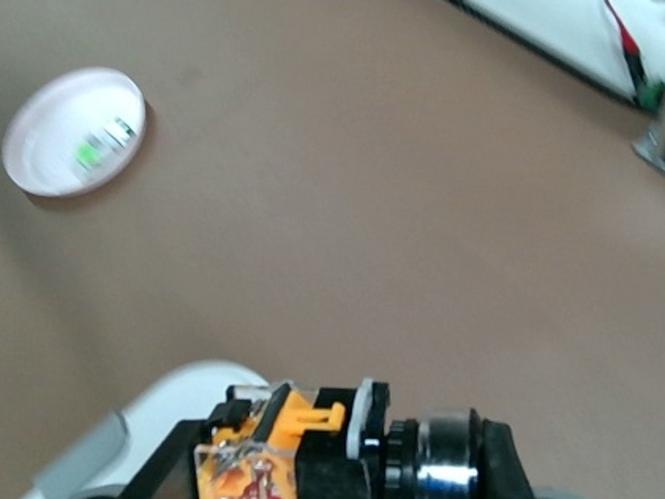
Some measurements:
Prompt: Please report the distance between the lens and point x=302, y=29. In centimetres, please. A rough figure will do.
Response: Maybe 78 centimetres.

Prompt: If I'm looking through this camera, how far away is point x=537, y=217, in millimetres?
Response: About 574 millimetres from the camera.

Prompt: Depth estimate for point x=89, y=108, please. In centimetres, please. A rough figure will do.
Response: 81 centimetres or so.

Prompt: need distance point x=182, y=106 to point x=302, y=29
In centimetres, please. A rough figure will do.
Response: About 18 centimetres apart.

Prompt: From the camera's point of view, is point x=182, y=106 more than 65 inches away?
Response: No.

